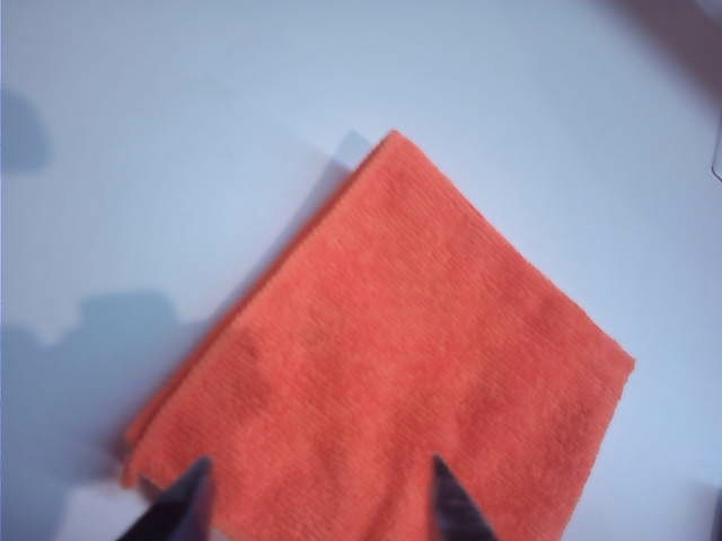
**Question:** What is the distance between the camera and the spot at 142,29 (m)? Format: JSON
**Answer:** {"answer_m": 0.194}

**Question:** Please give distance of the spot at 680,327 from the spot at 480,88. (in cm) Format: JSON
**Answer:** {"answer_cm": 18.0}

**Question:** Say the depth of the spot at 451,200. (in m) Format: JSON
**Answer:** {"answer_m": 0.209}

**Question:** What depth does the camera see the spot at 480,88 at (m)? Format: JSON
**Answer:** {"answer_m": 0.264}

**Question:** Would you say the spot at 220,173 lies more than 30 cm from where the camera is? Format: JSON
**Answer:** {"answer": false}

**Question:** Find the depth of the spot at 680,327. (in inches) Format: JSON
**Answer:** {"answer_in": 11.7}

